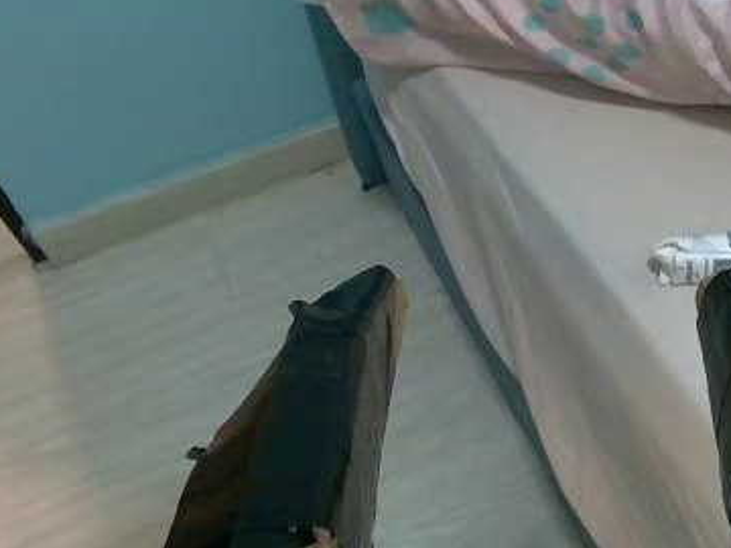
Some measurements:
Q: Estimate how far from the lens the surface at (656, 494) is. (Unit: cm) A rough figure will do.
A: roughly 43 centimetres
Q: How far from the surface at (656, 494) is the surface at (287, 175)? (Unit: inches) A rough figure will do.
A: roughly 31 inches
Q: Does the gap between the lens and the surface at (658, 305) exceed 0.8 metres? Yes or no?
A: no
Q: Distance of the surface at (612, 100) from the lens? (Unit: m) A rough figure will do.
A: roughly 0.51 metres
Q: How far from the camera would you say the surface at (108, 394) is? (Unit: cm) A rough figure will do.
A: roughly 98 centimetres
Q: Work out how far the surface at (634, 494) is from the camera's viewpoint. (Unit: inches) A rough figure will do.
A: roughly 18 inches
